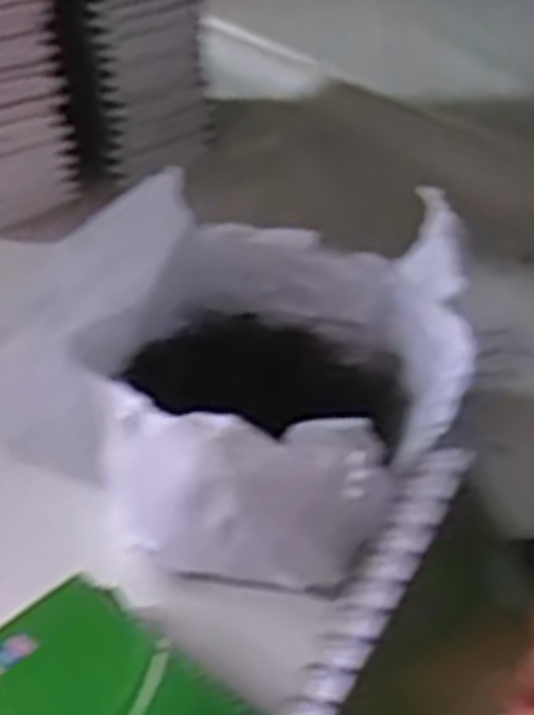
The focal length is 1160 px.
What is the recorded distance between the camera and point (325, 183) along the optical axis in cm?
96.9

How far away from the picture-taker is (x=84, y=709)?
474mm

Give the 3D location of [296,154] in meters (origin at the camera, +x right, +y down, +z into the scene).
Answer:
(0.024, -0.170, 0.972)

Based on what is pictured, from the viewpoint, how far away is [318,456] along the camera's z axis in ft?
1.67

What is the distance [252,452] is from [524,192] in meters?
0.44

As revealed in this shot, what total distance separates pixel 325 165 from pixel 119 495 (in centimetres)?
47.5

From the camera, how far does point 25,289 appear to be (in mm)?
598

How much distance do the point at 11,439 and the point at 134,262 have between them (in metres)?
0.12

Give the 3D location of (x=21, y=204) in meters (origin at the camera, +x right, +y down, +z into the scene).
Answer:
(-0.175, -0.109, 0.825)

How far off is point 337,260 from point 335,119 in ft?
1.05

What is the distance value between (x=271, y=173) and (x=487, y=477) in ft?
1.50

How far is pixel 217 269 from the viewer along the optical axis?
0.66 m

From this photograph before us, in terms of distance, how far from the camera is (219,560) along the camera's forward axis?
548 mm

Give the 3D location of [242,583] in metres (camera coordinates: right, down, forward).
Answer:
(-0.012, 0.107, 0.551)

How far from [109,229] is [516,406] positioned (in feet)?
0.83

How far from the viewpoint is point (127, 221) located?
61.9cm

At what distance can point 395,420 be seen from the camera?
65.5 cm

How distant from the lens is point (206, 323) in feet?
2.24
